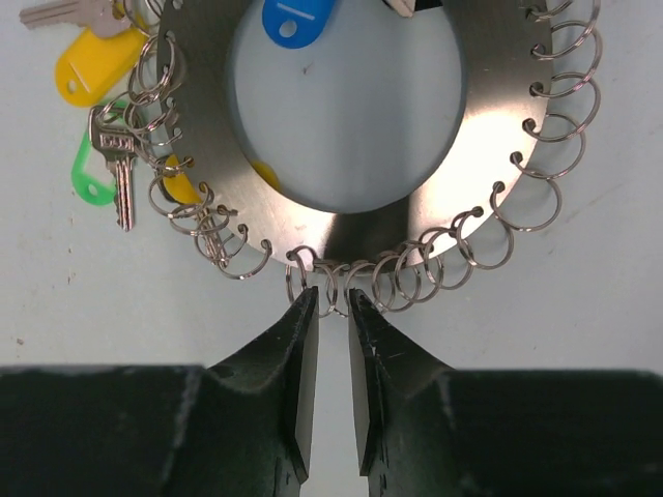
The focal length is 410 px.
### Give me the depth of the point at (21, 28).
17 centimetres

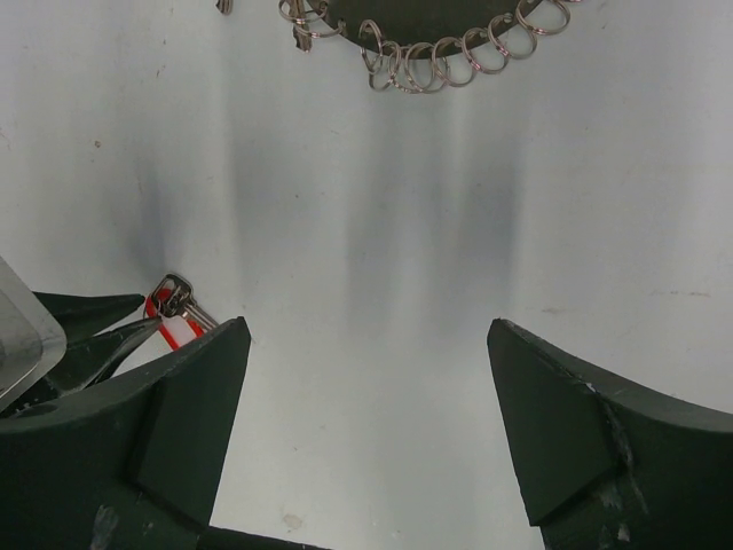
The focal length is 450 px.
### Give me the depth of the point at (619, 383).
9 centimetres

